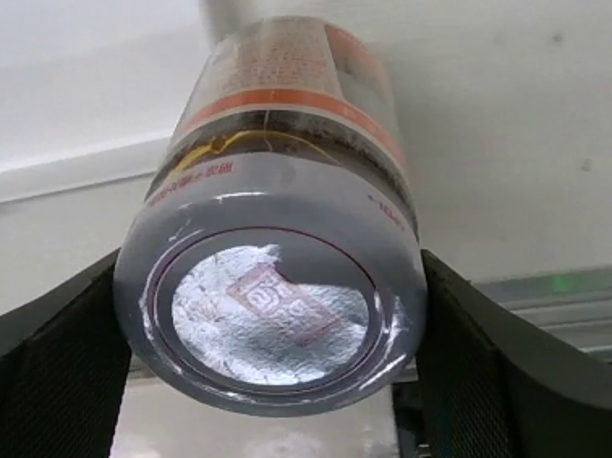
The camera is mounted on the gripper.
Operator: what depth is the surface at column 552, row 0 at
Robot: Around 9.2 inches
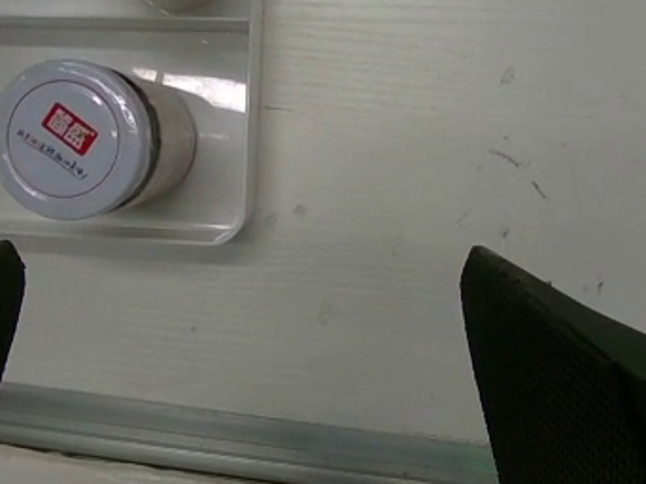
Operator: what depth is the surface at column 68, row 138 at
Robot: Around 10.6 inches
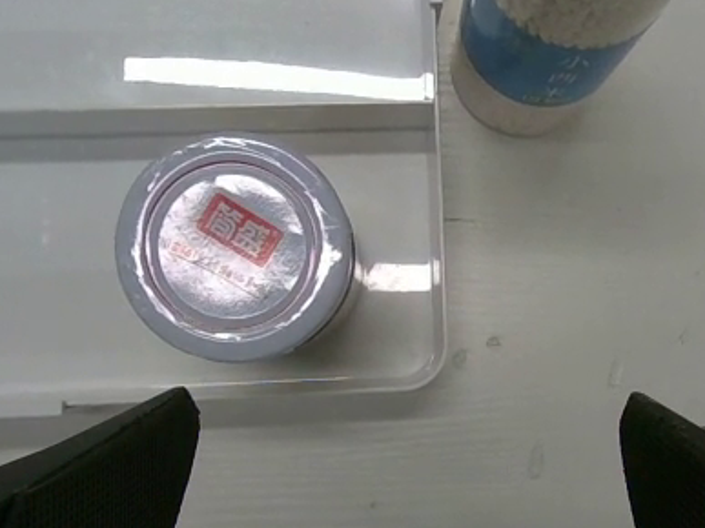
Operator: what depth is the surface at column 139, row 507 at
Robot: Around 4.9 inches
